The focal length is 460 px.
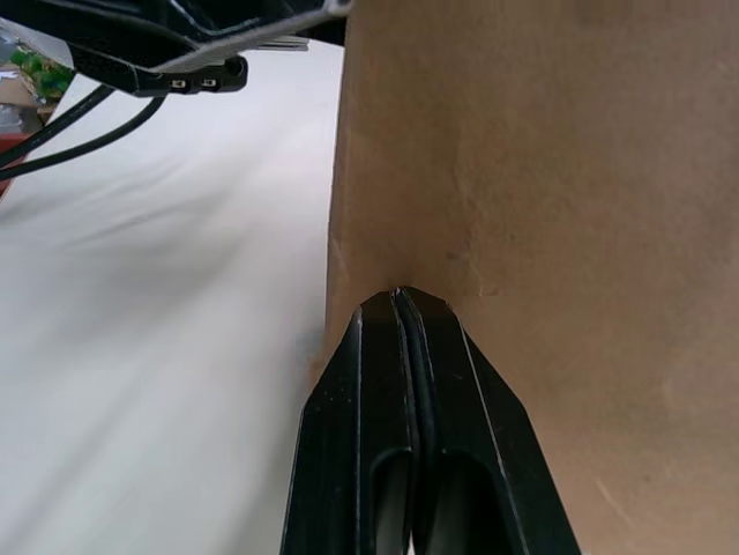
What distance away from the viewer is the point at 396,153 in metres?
0.086

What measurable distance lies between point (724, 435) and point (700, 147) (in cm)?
6.0

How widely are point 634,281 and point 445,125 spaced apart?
0.046 meters

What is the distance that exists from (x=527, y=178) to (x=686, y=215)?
0.028 meters

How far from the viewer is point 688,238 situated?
80 mm

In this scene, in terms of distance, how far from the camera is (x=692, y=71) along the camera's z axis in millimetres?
73

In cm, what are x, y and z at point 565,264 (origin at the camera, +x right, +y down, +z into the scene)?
(3.9, -0.2, 8.7)

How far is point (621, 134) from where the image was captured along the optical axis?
3.09 inches

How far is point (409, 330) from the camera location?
0.074 m

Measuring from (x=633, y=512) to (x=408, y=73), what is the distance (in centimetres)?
10.9

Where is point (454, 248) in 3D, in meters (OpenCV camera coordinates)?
(0.018, -0.006, 0.091)

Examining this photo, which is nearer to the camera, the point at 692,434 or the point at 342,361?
the point at 342,361

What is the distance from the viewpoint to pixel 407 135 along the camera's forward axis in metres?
0.085

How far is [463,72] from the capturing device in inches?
3.10

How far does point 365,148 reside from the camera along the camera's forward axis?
8.7 cm

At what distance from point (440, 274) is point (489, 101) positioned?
0.034 meters

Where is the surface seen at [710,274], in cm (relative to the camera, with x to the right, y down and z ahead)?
(6.2, 0.0, 8.1)

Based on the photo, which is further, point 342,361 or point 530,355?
point 530,355

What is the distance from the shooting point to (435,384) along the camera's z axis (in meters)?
0.064
